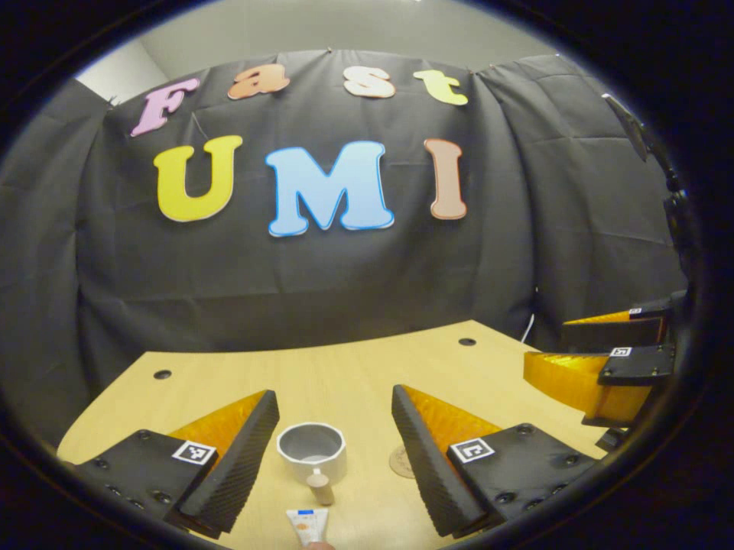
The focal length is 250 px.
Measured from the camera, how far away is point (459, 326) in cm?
80.3

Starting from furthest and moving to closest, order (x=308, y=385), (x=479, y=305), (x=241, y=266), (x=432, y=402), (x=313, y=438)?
(x=479, y=305) > (x=241, y=266) > (x=308, y=385) > (x=313, y=438) > (x=432, y=402)

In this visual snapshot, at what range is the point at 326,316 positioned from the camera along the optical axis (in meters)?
0.700

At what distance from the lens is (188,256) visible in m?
0.584

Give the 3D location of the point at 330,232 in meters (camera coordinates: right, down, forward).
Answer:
(-0.098, -0.133, 0.660)

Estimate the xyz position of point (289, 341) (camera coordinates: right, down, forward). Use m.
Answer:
(-0.232, 0.228, 0.691)

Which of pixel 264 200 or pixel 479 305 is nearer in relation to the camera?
pixel 264 200

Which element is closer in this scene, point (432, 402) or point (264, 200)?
point (432, 402)

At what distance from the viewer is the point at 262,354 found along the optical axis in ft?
1.996

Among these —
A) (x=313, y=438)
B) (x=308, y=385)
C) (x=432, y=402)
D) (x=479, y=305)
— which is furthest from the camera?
(x=479, y=305)

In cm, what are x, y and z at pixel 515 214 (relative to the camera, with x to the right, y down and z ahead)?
(56.2, -25.8, 76.9)

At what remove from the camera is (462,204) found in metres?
0.725

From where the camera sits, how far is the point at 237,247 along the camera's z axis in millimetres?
612

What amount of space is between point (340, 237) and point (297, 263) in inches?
5.69

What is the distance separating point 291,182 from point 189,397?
66.8 cm

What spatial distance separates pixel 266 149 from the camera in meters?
0.579

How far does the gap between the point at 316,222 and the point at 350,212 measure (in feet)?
0.323

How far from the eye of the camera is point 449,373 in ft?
1.685

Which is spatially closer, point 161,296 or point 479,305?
point 161,296

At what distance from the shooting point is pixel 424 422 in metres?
0.085

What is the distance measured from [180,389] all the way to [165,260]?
0.453 m

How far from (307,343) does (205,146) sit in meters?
0.769

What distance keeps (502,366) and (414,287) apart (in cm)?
37.3
